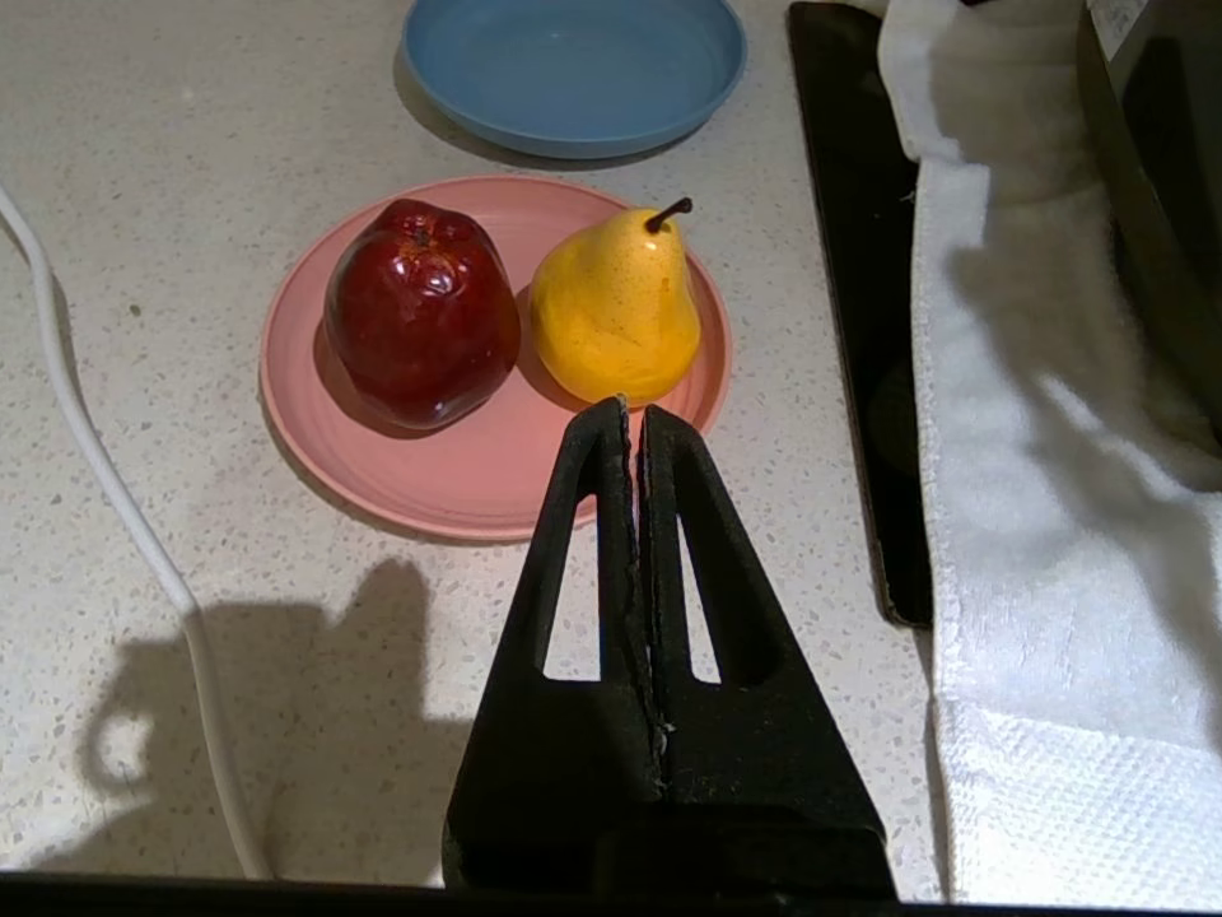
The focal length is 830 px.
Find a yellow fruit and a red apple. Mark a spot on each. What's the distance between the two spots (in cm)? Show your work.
Yellow fruit: at (610, 294), depth ≈ 30.7 cm
Red apple: at (423, 326), depth ≈ 29.0 cm
Offset across the image ≈ 6.8 cm
Depth offset = 30.7 − 29.0 = 1.7 cm
Total distance = √(offset across the image² + depth offset²) = √(6.8² + 1.7²) = 7.0 cm
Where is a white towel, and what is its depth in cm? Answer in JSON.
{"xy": [1147, 581], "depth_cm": 31.7}
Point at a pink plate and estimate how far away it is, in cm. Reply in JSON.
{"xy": [452, 482], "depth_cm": 33.6}
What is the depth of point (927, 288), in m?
0.404
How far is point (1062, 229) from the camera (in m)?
0.421
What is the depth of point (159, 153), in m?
0.446
